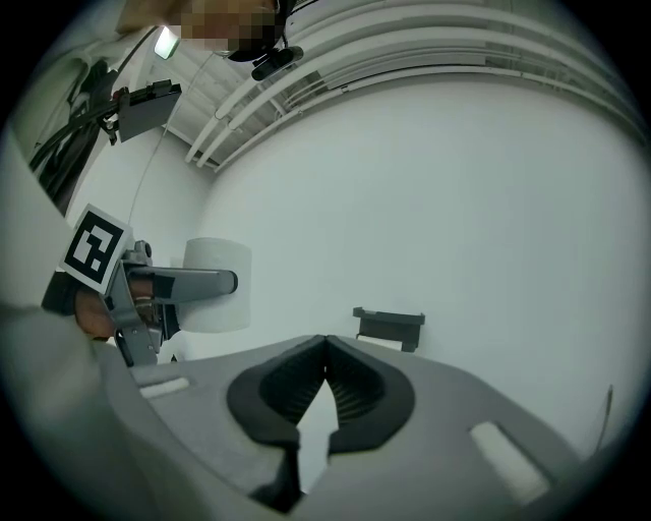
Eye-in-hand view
**Answer this for the image: the point at [431, 332] closer to the camera than the point at [228, 305]?**
No.

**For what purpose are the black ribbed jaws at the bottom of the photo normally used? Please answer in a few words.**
Grasping and holding objects.

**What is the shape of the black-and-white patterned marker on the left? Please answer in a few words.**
It is square.

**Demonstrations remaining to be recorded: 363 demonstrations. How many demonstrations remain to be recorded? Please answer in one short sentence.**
There are 363 demonstrations remaining to be recorded.

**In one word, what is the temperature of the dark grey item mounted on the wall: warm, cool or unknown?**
Unknown.

